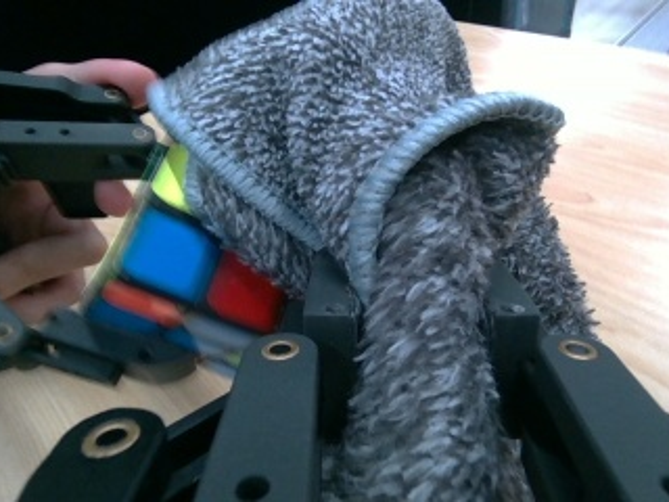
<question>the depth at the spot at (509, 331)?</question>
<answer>72 mm.</answer>
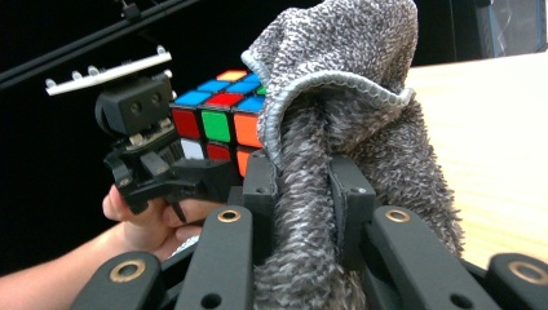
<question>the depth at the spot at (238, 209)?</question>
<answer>70 mm.</answer>
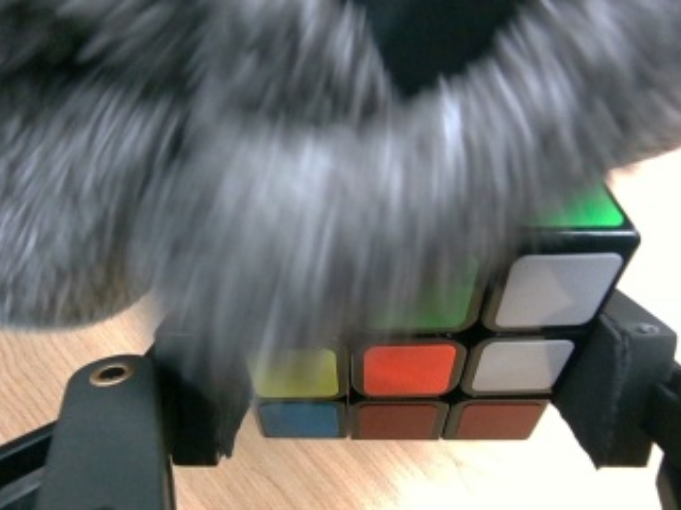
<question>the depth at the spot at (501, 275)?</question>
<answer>70 mm.</answer>
